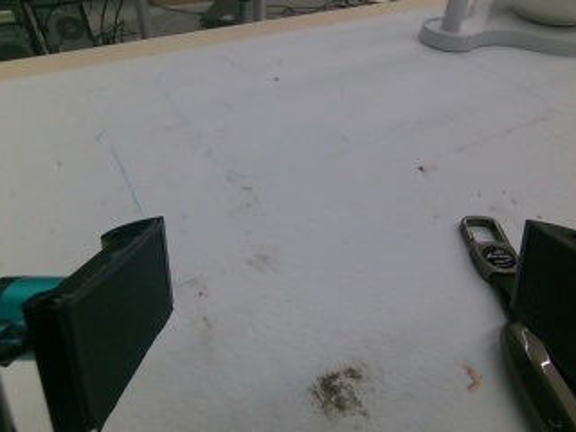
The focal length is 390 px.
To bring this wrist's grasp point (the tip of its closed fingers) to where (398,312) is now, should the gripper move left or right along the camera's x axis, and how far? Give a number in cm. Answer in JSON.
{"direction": "right", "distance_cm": 3.7}

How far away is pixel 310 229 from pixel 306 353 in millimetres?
71

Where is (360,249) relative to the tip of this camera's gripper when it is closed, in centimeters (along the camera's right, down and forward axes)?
(2.4, 1.0, 9.1)

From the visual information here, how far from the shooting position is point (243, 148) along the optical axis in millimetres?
266

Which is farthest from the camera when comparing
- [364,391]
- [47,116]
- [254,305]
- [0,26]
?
[0,26]

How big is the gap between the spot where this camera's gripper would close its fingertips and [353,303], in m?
0.077

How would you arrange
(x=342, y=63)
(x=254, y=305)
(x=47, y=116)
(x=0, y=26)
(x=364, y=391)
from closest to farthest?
(x=364, y=391), (x=254, y=305), (x=47, y=116), (x=342, y=63), (x=0, y=26)

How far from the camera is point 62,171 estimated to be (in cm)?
24.4

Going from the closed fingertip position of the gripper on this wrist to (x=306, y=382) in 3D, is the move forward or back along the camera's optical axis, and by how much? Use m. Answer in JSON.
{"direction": "forward", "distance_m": 0.042}

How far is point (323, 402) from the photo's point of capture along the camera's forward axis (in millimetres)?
149

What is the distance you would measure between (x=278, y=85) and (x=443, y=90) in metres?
0.143

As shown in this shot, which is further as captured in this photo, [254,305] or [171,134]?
[171,134]

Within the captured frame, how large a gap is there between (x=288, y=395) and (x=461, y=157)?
0.199m

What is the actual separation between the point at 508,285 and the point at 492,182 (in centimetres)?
9.0

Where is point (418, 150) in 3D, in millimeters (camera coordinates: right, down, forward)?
(91, -46, 270)

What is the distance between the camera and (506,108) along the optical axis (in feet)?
1.032

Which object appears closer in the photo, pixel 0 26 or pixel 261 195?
pixel 261 195

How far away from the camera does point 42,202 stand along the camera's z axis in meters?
0.225

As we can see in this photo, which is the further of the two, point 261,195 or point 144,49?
point 144,49

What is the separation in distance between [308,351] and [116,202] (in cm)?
13.9

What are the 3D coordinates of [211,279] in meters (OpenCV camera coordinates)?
(-0.036, 0.031, 0.189)

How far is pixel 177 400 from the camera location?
149 millimetres

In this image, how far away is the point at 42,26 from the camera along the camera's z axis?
1.365 m

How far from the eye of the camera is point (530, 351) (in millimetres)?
150

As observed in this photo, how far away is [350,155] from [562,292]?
0.193m

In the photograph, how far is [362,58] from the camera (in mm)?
376

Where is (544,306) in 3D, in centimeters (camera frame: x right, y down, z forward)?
(5.7, 2.0, 8.4)
